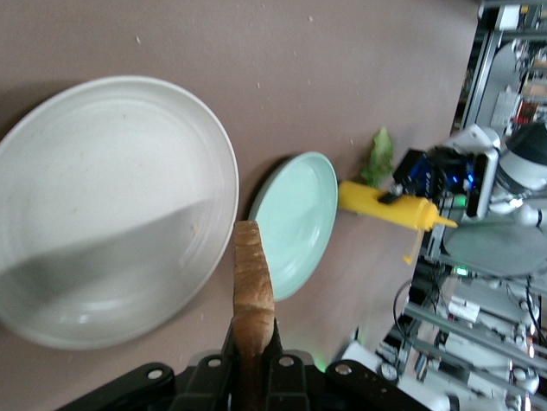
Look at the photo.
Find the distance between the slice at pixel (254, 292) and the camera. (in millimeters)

It's 148 mm away.

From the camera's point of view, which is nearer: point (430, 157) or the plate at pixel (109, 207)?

The plate at pixel (109, 207) is nearer the lens.

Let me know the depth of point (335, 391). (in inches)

The camera is 4.0 in from point (335, 391).

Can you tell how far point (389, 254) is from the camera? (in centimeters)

It's about 97.2 cm away.

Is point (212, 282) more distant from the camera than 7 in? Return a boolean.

True

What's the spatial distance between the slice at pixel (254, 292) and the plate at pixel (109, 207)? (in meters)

The distance is about 0.149 m.

